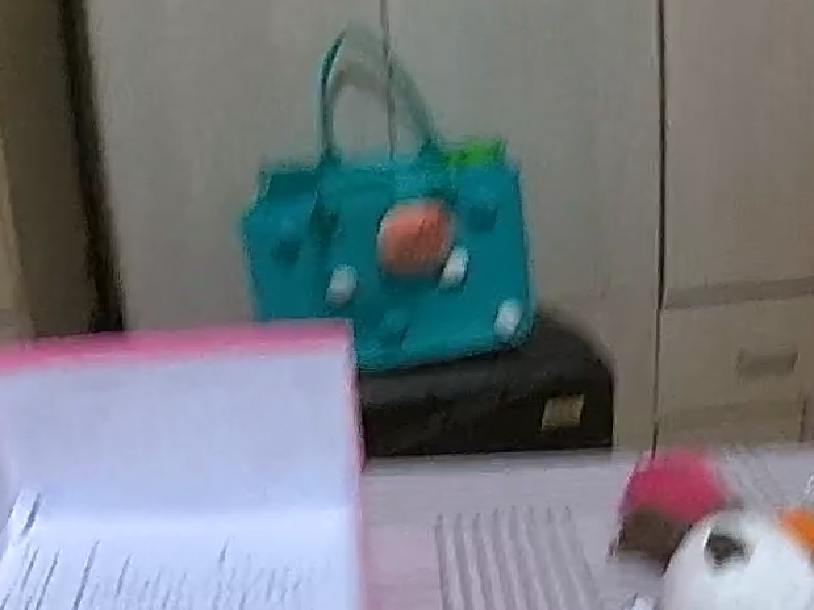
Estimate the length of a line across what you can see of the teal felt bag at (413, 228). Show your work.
Physical size ≈ 30.3 cm
Edges: (292, 163), (532, 291)
Size in pixels = √((532 − 292)² + (291 − 163)²) = 272 px
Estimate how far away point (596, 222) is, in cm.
121.5
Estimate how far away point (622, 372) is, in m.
1.312
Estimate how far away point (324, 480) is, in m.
0.519
